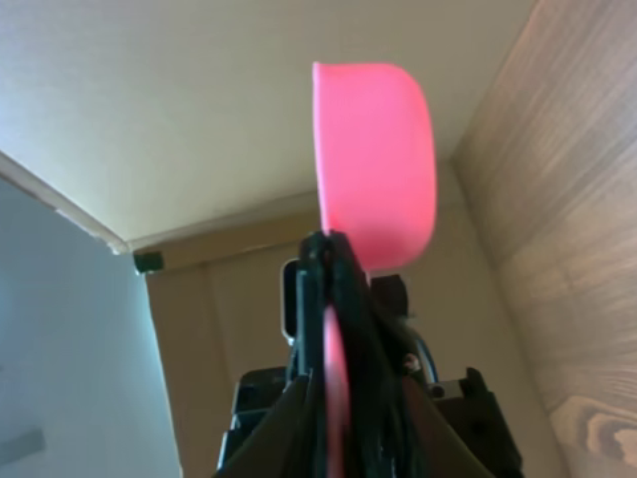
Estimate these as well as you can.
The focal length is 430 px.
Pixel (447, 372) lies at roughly 34 inches from the camera.
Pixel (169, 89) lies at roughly 22 inches from the camera.
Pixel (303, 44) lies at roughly 21 inches from the camera.
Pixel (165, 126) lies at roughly 25 inches from the camera.
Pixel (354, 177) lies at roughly 5 inches from the camera.
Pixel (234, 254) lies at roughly 38 inches from the camera.
